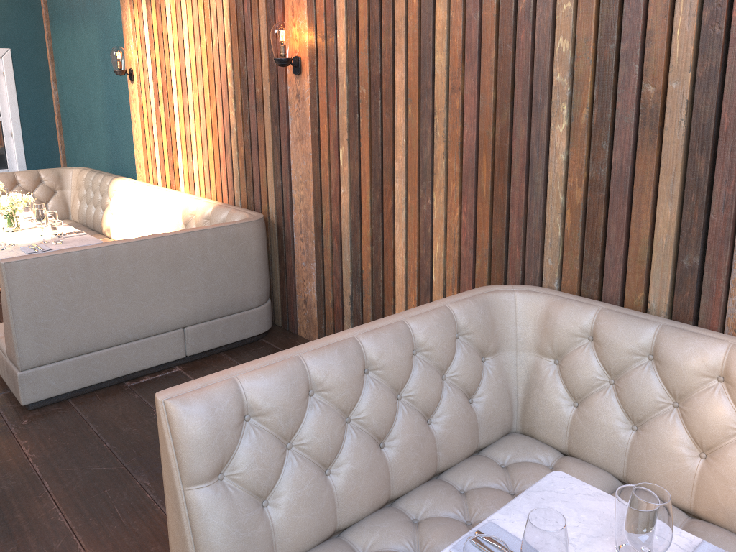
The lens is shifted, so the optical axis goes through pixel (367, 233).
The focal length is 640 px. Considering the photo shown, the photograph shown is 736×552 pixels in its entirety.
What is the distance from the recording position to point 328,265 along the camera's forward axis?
4085 millimetres

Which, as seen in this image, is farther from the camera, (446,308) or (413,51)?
(413,51)

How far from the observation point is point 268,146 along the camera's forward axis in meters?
4.39

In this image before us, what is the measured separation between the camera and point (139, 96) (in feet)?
19.5

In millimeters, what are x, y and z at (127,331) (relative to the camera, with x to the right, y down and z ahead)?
(-1421, 583, 3757)

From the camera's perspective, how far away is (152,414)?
11.3 feet

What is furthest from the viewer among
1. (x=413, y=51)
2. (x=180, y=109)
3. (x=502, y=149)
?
(x=180, y=109)

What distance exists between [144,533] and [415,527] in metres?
1.14

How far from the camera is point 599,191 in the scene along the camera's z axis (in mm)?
2574

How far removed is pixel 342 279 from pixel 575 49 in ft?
6.71

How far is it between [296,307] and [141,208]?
2.07m

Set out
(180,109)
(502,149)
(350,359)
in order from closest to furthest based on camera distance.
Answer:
(350,359) → (502,149) → (180,109)

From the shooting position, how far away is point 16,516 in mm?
2634

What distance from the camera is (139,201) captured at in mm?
5749

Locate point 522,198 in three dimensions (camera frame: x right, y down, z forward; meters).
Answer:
(0.70, -0.15, 2.86)

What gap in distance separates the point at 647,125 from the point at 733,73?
1.09 feet

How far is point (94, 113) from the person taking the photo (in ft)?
23.5

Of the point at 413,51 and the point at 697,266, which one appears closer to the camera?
the point at 697,266

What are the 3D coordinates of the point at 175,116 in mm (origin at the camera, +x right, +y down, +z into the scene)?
(-1651, -995, 5442)

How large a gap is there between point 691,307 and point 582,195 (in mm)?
597

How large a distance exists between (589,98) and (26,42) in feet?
24.7

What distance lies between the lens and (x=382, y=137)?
352cm
